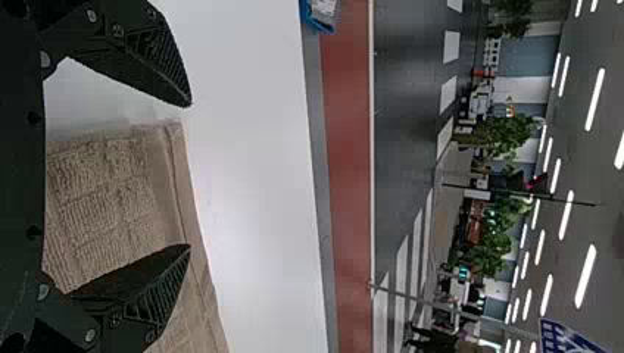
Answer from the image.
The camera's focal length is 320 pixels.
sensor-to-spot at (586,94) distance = 7.38 m
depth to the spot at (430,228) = 6.65 m
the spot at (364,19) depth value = 2.52 m
